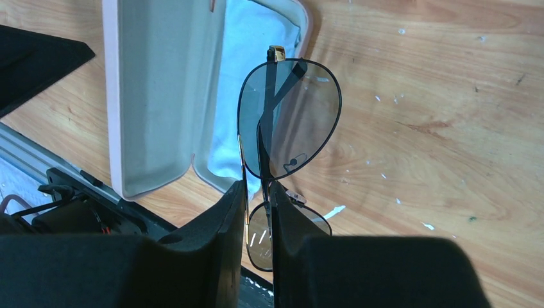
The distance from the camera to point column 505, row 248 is 0.172 meters.
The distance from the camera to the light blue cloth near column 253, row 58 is 0.195 meters.
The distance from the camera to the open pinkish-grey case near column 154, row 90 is 0.196 meters.
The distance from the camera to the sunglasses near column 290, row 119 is 0.151 meters.
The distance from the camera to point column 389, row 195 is 0.195 meters.
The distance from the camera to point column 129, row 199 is 0.208 meters.
